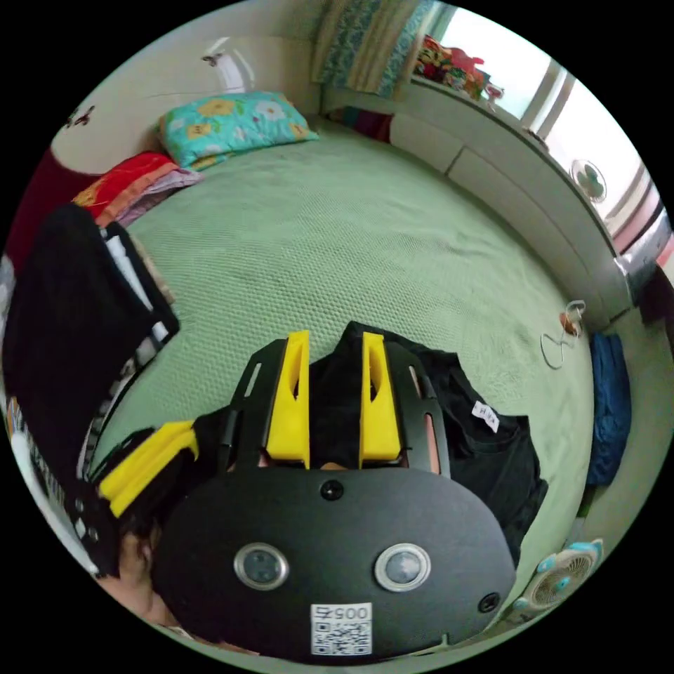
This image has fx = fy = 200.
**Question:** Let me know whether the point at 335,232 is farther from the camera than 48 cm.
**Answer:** no

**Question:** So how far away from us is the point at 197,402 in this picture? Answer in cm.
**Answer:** about 17.6 cm

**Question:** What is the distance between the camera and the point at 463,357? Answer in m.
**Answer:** about 0.273 m

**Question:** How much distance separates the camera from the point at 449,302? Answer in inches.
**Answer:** about 12.4 in

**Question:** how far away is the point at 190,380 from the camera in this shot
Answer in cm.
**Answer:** about 18.2 cm

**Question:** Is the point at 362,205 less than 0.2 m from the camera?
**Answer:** no

